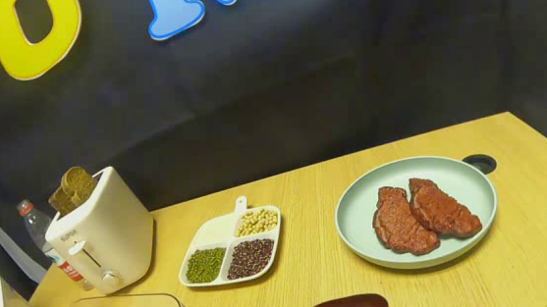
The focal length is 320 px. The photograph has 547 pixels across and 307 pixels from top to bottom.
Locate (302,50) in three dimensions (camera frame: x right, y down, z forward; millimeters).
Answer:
(44, -195, 497)

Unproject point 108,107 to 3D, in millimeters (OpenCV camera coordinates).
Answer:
(-335, -112, 572)

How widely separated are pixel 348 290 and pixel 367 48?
1.374 ft

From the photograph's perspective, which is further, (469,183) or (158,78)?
(158,78)

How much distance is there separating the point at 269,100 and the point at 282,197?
0.625 ft

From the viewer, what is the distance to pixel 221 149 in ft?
1.951

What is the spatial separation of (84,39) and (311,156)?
53.3cm

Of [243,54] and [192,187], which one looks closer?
[243,54]

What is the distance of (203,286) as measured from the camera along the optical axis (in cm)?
39.7

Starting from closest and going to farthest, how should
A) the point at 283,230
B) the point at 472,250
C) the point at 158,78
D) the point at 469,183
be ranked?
the point at 472,250 → the point at 469,183 → the point at 283,230 → the point at 158,78

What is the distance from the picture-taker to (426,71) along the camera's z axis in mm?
489

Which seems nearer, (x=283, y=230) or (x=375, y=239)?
(x=375, y=239)

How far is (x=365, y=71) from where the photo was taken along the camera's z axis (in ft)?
1.649

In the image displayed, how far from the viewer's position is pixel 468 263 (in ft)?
0.844

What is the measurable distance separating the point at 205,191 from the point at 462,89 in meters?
0.553

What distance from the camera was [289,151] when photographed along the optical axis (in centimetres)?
58.5

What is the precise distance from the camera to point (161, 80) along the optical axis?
54.2cm

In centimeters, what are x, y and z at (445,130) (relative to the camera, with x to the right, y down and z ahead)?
(29.4, -5.1, 48.7)

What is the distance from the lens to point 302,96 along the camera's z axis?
0.534 metres

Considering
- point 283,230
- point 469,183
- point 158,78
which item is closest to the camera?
point 469,183

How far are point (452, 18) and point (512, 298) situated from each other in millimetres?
496

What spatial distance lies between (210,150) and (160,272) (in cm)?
26.9

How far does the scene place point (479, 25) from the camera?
43.4 cm
